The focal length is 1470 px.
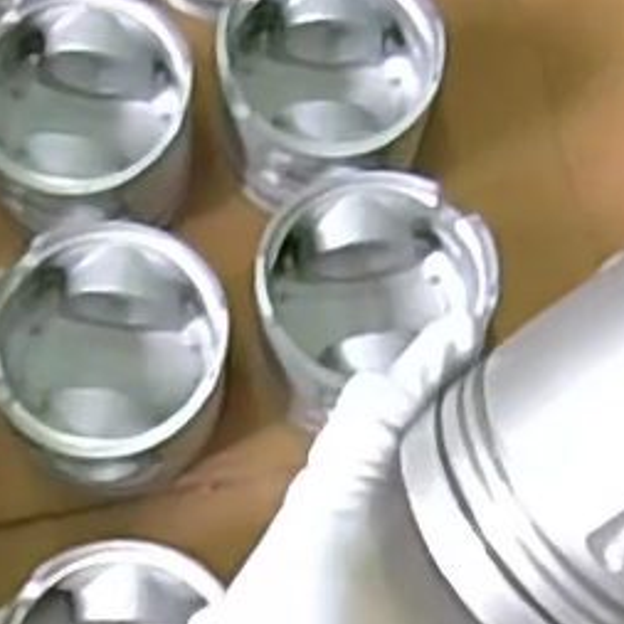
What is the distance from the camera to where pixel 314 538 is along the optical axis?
408 mm

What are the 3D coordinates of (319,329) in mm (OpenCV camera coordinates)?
(3, 7, 620)

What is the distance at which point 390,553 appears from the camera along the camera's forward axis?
41.9 centimetres

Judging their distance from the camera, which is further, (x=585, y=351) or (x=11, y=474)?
(x=11, y=474)

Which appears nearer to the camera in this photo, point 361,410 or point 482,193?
point 361,410

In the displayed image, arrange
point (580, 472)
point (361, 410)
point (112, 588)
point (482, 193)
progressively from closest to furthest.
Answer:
point (580, 472) → point (361, 410) → point (112, 588) → point (482, 193)

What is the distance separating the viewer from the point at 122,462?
574 millimetres

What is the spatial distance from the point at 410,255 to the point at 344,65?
0.316 ft

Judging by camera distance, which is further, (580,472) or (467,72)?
(467,72)

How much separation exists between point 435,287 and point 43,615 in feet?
0.676

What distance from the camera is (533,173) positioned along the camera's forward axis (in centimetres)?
68.4

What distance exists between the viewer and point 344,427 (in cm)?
42.9

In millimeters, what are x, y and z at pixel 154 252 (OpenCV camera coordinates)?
(-62, -23, 578)

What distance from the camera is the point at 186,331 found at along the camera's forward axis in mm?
612

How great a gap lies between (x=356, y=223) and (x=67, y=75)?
0.146 m

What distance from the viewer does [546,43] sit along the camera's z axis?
694 mm

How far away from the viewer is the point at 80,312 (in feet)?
1.961

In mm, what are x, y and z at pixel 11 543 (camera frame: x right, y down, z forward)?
(-124, 95, 617)

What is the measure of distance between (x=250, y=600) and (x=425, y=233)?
25.8 cm

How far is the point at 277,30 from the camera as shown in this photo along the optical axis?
0.643m

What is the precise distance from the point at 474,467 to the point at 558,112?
326mm

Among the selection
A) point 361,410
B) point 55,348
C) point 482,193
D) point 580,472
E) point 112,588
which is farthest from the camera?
point 482,193

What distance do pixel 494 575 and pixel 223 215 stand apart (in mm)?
298
